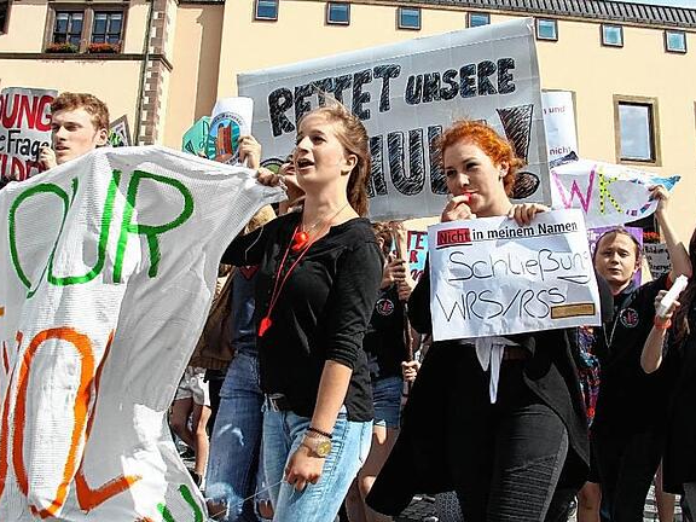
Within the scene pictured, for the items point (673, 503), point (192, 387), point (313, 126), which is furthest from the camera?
point (192, 387)

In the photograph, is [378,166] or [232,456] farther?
[378,166]

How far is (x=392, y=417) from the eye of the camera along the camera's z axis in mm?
5162

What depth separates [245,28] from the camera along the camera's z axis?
1033 inches

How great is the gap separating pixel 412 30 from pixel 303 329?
25389 mm

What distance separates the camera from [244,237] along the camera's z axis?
3177 millimetres

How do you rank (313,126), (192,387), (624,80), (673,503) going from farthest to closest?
(624,80)
(192,387)
(673,503)
(313,126)

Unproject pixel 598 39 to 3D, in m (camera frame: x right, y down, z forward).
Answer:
(8.23, -7.28, 27.10)

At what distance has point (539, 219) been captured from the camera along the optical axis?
2875 mm

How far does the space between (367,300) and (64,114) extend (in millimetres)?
1861

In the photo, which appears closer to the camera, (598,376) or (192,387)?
(598,376)

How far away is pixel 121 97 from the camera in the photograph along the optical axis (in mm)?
25876

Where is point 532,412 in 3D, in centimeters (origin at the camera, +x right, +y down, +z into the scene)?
(57, 47, 256)

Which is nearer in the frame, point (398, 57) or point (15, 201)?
point (15, 201)

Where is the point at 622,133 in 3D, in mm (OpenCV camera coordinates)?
(8871, -4114, 26626)

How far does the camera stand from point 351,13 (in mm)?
26625

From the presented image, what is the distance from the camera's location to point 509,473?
2.50m

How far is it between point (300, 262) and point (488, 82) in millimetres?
2761

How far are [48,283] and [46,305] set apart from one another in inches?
2.9

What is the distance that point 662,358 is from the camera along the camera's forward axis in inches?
164

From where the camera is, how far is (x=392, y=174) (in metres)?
5.21

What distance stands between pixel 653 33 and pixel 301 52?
1171cm

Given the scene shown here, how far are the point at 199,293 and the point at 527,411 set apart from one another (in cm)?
111
